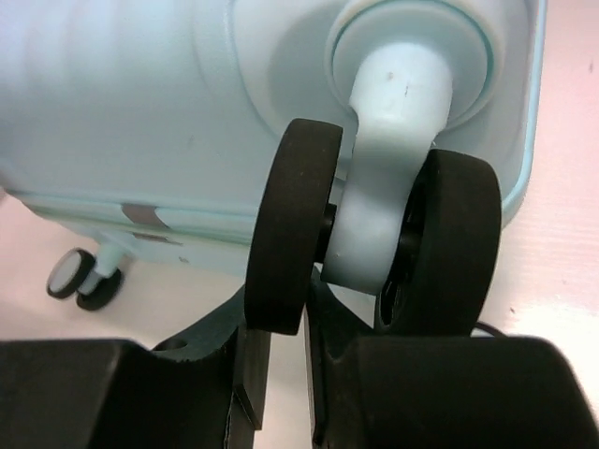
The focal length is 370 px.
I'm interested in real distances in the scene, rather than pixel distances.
d(the spot at pixel (101, 297), the spot at pixel (422, 177)) ... 0.391 meters
d(the spot at pixel (455, 203), the spot at pixel (387, 131)) ... 0.025 meters
d(the spot at pixel (93, 296), the spot at pixel (550, 98)) ... 0.482 meters
deeper object, the spot at pixel (387, 131) vs the spot at pixel (581, 251) ... the spot at pixel (581, 251)
